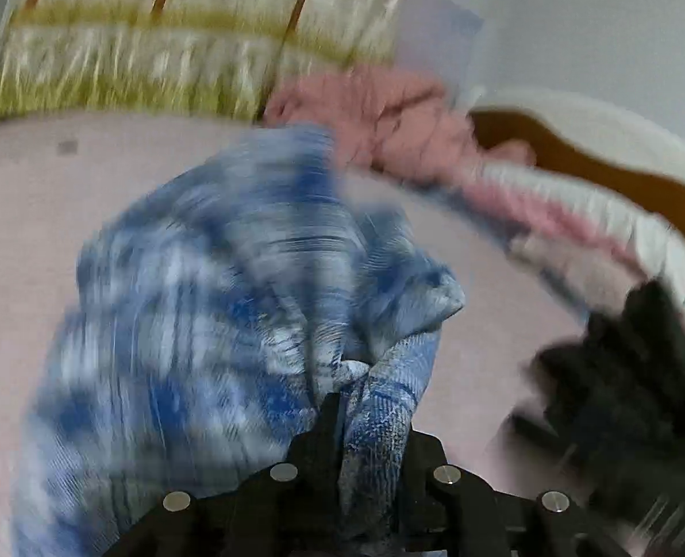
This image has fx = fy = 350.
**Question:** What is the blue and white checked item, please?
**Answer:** A piece of plaid fabric

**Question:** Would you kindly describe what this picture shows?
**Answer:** A black gripper holds a crumpled blue and white plaid cloth above a pale pink surface, with pink fabric and a blurry black object nearby.

**Question:** Which sits in front relative to the camera, the spot at pixel <383, 419> or the spot at pixel <476, 411>?
**Answer:** The spot at pixel <383, 419>

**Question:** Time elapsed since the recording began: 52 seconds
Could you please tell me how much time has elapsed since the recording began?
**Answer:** 52 seconds have elapsed since the recording began.

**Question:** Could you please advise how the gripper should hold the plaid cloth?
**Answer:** Pinch a fold firmly

**Question:** How far is the spot at pixel <399, 153> from where the picture was taken?
**Answer:** 93.0 centimetres

**Question:** The spot at pixel <109, 117> is it farther from camera than the blurred black mass at <633, 387>? Reply YES or NO.
**Answer:** YES

